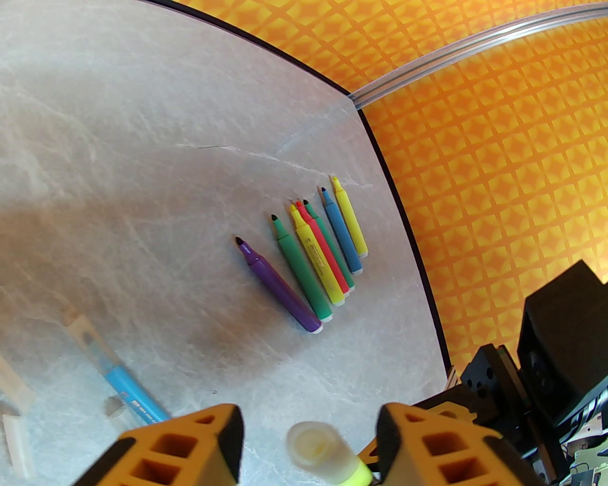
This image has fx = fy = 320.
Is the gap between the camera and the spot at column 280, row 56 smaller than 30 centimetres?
No
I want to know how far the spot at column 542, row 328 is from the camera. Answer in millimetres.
74 millimetres
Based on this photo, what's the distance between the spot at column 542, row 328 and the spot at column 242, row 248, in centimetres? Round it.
23 centimetres
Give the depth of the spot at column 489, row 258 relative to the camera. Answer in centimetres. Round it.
63 centimetres
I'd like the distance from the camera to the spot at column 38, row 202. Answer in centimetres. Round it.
14 centimetres
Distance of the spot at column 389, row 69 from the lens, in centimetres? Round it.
65 centimetres
